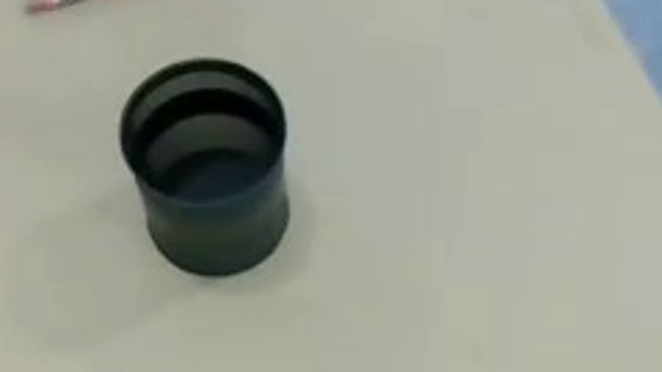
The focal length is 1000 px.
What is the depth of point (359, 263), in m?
0.563
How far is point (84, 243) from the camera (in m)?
0.565
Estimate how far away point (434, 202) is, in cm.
57.8
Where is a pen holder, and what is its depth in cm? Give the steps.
Pixel: (205, 125)
Edge pixels: (200, 59), (207, 274)
Size in pixels = sqrt((207 - 200)**2 + (274 - 59)**2) = 215 px
Physical size ~ 11.6 cm
Depth = focal length * physical size / size in pixels = 1000 * 11.6 / 215 = 54.0 cm
